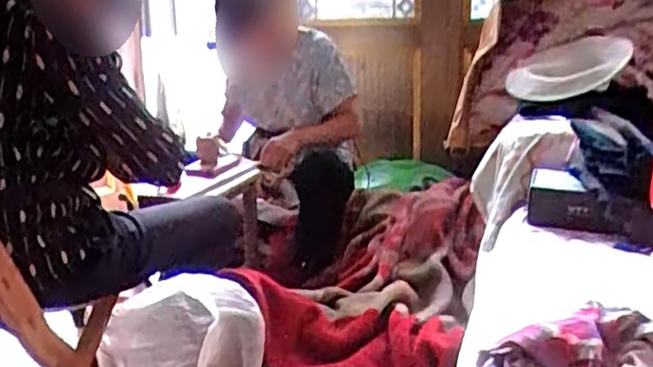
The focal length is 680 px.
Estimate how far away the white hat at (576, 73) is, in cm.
130.7
